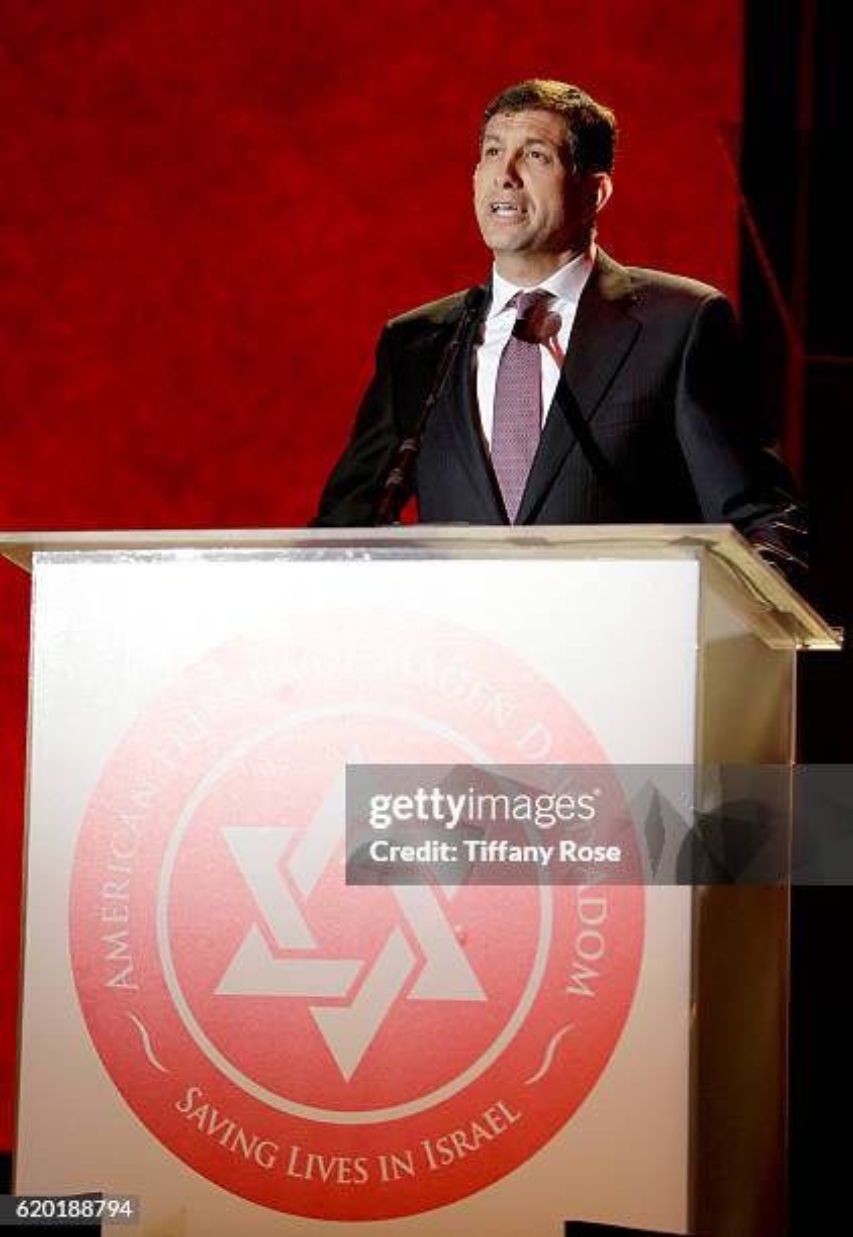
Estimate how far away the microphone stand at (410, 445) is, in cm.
766.4
